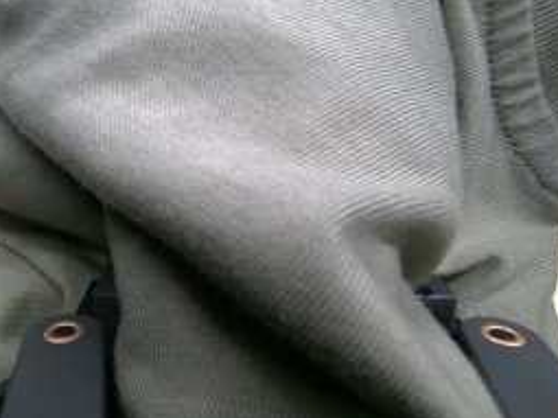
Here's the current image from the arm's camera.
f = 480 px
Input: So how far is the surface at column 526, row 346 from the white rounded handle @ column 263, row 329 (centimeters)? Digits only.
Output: Not in this picture
